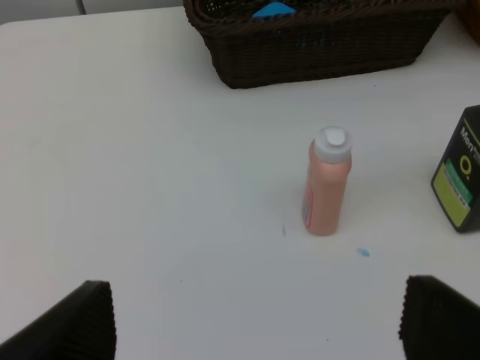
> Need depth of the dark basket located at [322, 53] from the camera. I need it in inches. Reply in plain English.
The z-distance from the camera to the dark basket located at [322, 53] is 20.9 in.
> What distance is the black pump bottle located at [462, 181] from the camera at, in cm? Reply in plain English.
In this image, the depth of the black pump bottle located at [462, 181] is roughly 38.7 cm.
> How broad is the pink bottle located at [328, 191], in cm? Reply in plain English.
The true width of the pink bottle located at [328, 191] is 3.3 cm.
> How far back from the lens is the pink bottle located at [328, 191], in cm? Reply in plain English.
The camera is separated from the pink bottle located at [328, 191] by 36.5 cm.
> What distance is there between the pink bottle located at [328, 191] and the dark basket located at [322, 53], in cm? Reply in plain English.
The distance from the pink bottle located at [328, 191] to the dark basket located at [322, 53] is 23.0 cm.
